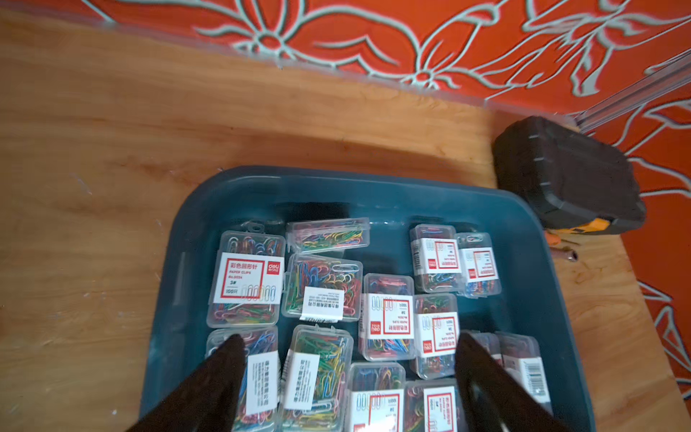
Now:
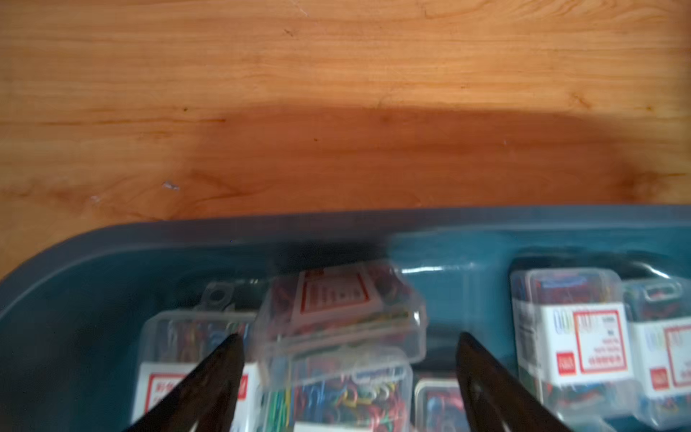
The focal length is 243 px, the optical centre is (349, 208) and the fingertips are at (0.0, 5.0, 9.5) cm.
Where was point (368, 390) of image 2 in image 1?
[341, 275]
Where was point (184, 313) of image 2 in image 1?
[240, 232]
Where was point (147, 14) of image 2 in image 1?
[210, 73]
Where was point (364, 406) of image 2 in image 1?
[339, 283]
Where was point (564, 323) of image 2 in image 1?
[430, 245]
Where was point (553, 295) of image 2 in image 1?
[427, 235]
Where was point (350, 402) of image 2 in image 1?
[332, 281]
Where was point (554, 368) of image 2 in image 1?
[427, 266]
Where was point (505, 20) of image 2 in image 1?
[404, 107]
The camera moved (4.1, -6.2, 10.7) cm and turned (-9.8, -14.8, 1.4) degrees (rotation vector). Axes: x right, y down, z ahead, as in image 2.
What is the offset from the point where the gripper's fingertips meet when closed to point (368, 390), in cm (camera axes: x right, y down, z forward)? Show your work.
In image 1: (341, 275)
Lens distortion: small
With the camera's turn undone = (341, 275) rotated by (9.8, 14.8, -1.4) degrees = (405, 232)
Disparity in y = 232 - 390 = -158 px
Pixels from centre = 232 - 208 = 24 px
Depth = (focal length × move down - pixels from centre × move ahead) / disparity = (243 × (-6.2) - 24 × 10.7) / (-158) = (-1506.6 - 256.8) / (-158) = -1763.4 / (-158) = 11.2 cm
Right of the camera ≈ 0.9 cm
Down from the camera ≈ 7.9 cm
Offset = (right, down, depth) - fingertips = (0.9, 7.9, 11.2) - (0.0, 5.0, 9.5) = (0.9, 2.9, 1.7) cm
If I closed now, would that point be between the fingertips? no
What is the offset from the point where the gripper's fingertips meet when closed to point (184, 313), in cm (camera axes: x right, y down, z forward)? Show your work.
In image 1: (240, 232)
Lens distortion: small
With the camera's turn undone = (240, 232) rotated by (9.8, 14.8, -1.4) degrees = (309, 192)
Disparity in x = 309 - 184 = 125 px
Pixels from centre = 309 - 349 = -40 px
Depth = (focal length × move right - pixels from centre × move ahead) / disparity = (243 × 4.1 - (-40) × 10.7) / 125 = (996.3 - (-428)) / 125 = 1424.3 / 125 = 11.4 cm
Right of the camera ≈ -7.8 cm
Down from the camera ≈ 4.6 cm
Offset = (right, down, depth) - fingertips = (-7.8, 4.6, 11.4) - (0.0, 5.0, 9.5) = (-7.8, -0.4, 1.9) cm
If I closed now, would that point be between the fingertips? no
